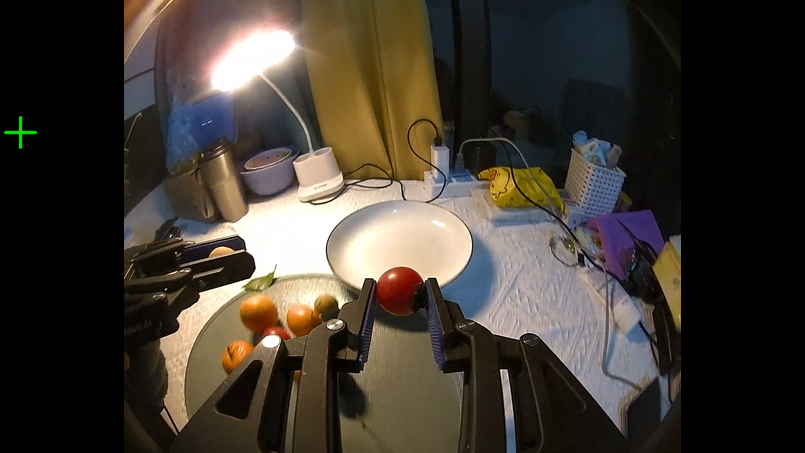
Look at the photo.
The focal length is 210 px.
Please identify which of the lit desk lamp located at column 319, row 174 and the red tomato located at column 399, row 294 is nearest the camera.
the red tomato
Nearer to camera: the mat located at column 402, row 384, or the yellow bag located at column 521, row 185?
the mat
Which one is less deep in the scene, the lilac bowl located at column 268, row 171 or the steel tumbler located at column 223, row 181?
the steel tumbler
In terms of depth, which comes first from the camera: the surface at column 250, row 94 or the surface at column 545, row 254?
the surface at column 545, row 254
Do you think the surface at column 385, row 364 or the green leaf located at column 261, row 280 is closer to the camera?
the surface at column 385, row 364
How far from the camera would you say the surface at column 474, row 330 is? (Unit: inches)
2.9 in
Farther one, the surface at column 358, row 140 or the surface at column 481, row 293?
the surface at column 358, row 140
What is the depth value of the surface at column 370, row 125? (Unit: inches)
15.0 in
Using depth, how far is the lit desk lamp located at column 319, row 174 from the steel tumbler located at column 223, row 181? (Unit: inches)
8.2 in
